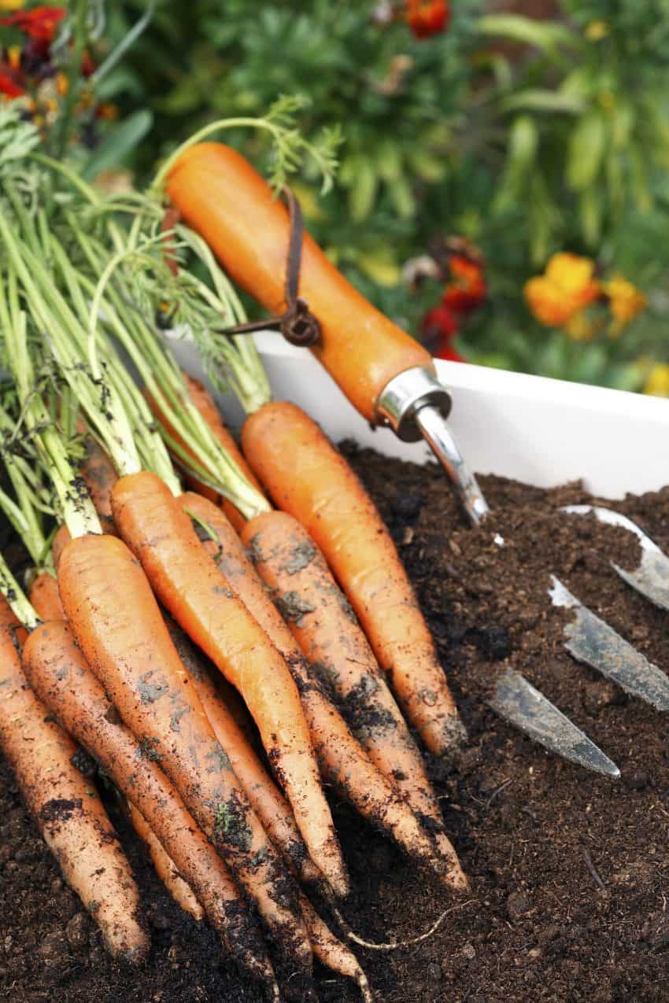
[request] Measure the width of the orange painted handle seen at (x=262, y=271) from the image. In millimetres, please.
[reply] 32
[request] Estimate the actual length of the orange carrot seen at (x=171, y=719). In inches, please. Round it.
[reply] 6
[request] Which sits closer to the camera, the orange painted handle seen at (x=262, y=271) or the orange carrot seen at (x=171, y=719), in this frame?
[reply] orange carrot
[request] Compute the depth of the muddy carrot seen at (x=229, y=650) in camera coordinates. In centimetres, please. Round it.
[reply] 53
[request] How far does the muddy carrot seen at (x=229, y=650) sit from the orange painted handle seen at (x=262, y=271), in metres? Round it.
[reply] 0.16
